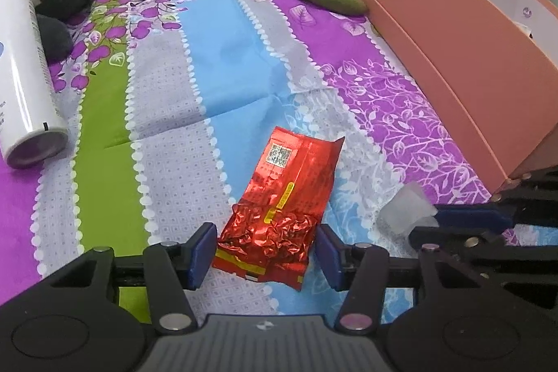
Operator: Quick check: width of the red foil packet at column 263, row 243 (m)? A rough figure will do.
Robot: 0.04m
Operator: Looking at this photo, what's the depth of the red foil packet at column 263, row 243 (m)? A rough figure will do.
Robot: 0.15m
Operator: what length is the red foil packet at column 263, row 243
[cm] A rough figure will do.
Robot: 9cm
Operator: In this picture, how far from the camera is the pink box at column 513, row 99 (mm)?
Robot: 161mm
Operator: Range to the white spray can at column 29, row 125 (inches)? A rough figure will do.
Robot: 6in
